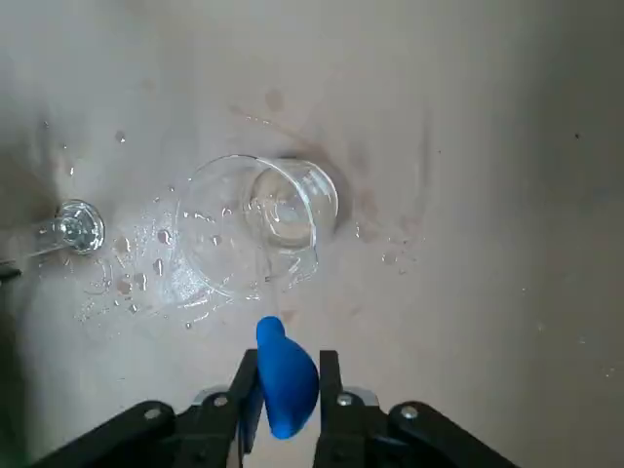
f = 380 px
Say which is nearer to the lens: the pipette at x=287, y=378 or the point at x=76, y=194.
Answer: The pipette at x=287, y=378
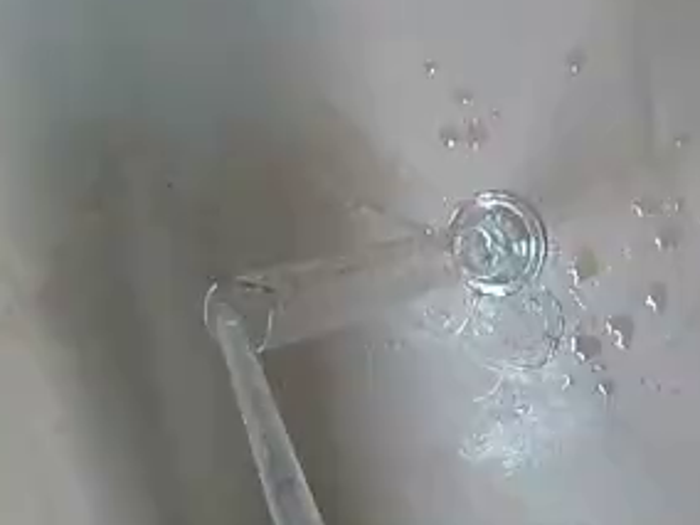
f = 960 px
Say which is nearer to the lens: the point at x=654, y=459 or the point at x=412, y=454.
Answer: The point at x=654, y=459
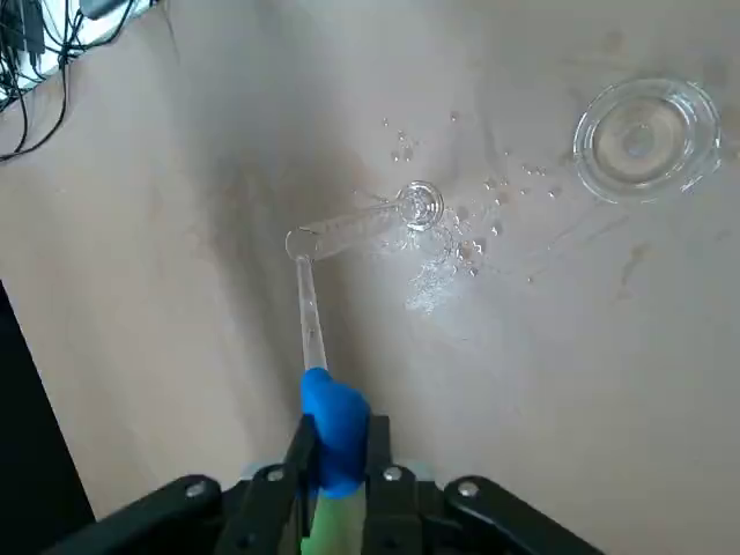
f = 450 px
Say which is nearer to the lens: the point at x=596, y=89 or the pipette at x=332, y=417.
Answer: The pipette at x=332, y=417
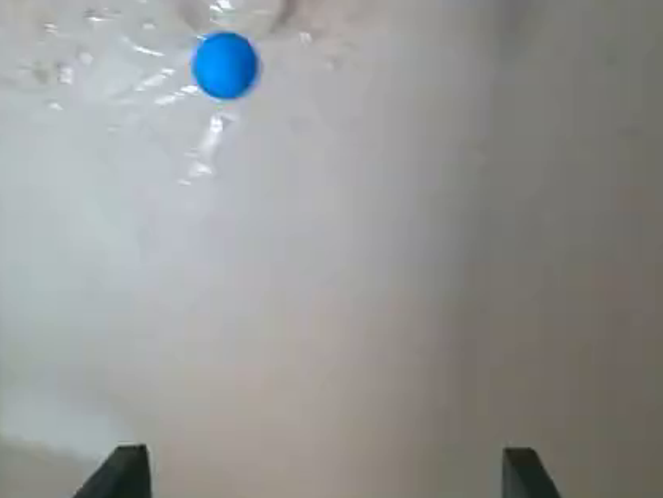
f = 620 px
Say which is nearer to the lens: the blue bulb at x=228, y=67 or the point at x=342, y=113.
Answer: The blue bulb at x=228, y=67
